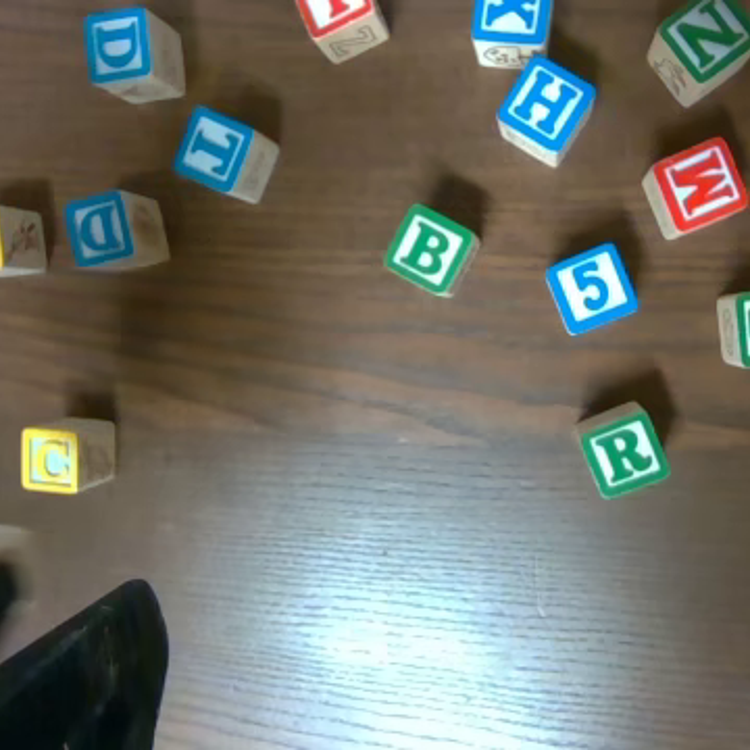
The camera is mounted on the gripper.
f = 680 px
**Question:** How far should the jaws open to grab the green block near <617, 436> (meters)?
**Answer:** 0.031 meters wide.

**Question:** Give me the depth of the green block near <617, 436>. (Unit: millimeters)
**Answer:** It's roughly 281 millimeters from the lens.

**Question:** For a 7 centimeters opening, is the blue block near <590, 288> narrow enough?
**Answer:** Yes

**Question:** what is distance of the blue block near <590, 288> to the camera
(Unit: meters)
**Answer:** The camera is 0.277 meters from the blue block near <590, 288>.

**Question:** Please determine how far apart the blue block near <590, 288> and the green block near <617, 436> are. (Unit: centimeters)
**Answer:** It comes to 6.2 centimeters.

